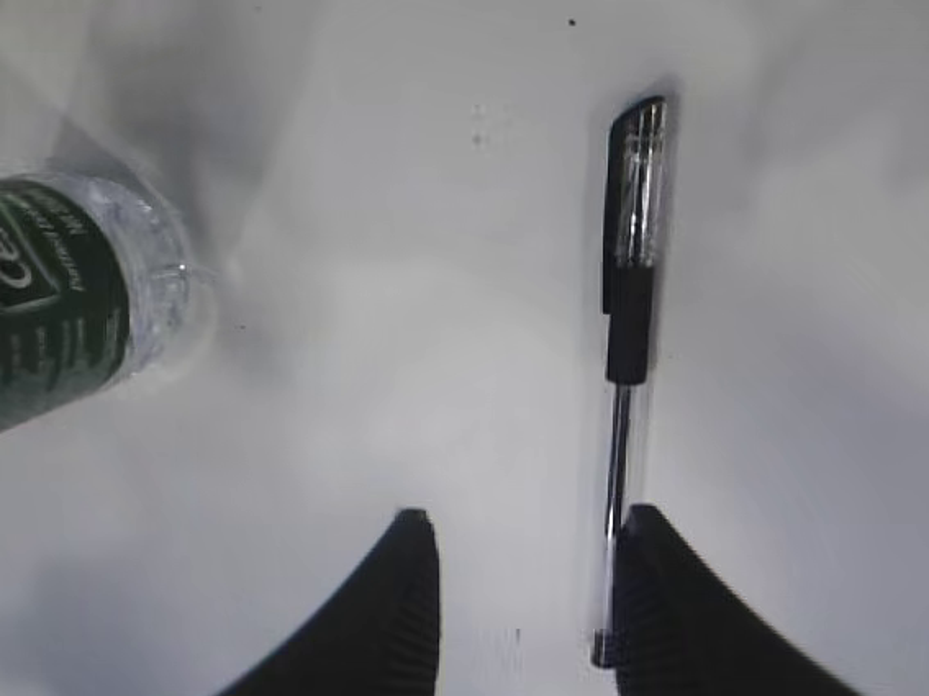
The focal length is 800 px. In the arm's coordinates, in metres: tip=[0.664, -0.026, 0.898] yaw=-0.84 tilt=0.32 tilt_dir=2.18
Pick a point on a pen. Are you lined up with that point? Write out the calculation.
Pen: at (626, 351)
Going straight down, the gripper lands at: (621, 337)
Gap right in the picture ≈ 0.002 m
Gap up in the picture ≈ -0.004 m
Picture right, in the arm's axes = (cos(yaw), sin(yaw)) = (cos(-0.84), sin(-0.84)) = (0.667, -0.745)
Picture up, in the arm's axes = (-sin(yaw), cos(yaw)) = (0.745, 0.667)
Move = gap right × picture right + gap up × picture up = 0.002 × (0.667, -0.745) + (-0.004) × (0.745, 0.667) = (-0.002, -0.004) m
Goal = tip + move = (0.664, -0.026) + (-0.002, -0.004) = (0.662, -0.030) m
Length of the move = √((-0.002)² + (-0.004)²) = 0.004 m
Lined up (within 0.02 m)? 0.004 < 0.02, so yes
